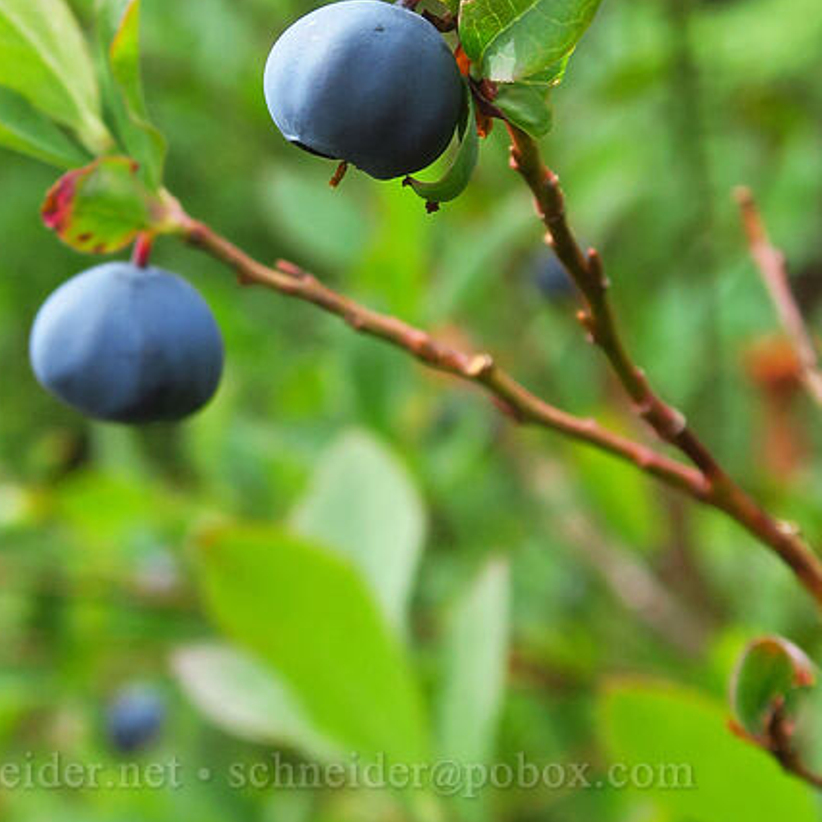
Prompt: The berry stem at 443,360 width?
Response: 0.1cm

Prompt: Report the depth value at the small new leaf at 126,56.
Response: 11.5cm

